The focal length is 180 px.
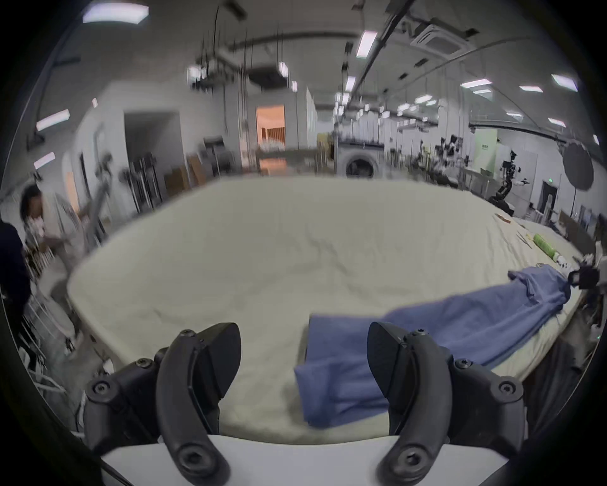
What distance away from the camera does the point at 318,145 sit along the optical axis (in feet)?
21.96

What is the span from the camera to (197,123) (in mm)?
4241

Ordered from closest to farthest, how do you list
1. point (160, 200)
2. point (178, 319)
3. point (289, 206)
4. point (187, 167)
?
point (178, 319)
point (289, 206)
point (160, 200)
point (187, 167)

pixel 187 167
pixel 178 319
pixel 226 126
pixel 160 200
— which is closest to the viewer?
pixel 178 319

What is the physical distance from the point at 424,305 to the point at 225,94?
7756 millimetres

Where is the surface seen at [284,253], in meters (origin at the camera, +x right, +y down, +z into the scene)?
(-0.038, 0.020, 0.352)

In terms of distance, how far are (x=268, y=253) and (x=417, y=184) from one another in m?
1.08

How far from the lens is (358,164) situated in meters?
2.00

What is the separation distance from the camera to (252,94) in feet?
17.08

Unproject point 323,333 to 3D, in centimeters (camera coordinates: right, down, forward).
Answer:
(2.4, 11.1, 20.5)

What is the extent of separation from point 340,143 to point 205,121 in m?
5.44

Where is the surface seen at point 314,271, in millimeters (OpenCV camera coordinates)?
(19, 48, 304)

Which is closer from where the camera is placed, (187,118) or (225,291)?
(225,291)

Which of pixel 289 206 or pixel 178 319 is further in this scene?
pixel 289 206

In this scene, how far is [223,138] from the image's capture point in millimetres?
5567

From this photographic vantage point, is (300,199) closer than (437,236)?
No

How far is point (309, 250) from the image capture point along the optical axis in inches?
14.15

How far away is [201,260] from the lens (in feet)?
1.09

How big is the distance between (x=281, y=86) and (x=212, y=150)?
3.54 metres

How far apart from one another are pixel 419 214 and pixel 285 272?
508 millimetres

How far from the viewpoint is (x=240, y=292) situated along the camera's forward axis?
0.26m

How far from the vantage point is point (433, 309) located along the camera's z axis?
211 millimetres

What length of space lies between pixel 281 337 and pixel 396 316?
0.516ft
